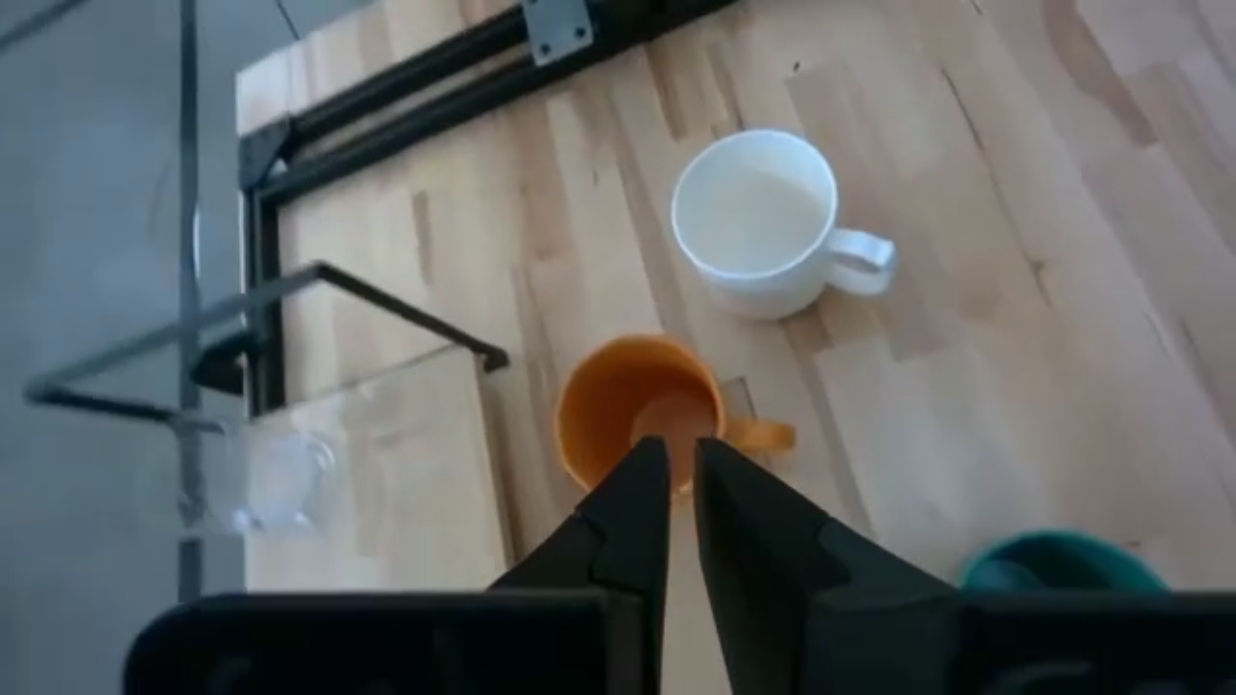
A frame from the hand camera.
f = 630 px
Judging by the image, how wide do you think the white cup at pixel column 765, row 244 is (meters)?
Probably around 0.082 m.

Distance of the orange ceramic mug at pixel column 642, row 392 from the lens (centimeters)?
37.7 cm or so.

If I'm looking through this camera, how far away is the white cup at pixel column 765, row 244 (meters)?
The depth is 0.333 m.

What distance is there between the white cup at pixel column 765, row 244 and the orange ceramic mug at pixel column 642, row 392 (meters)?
0.113 m

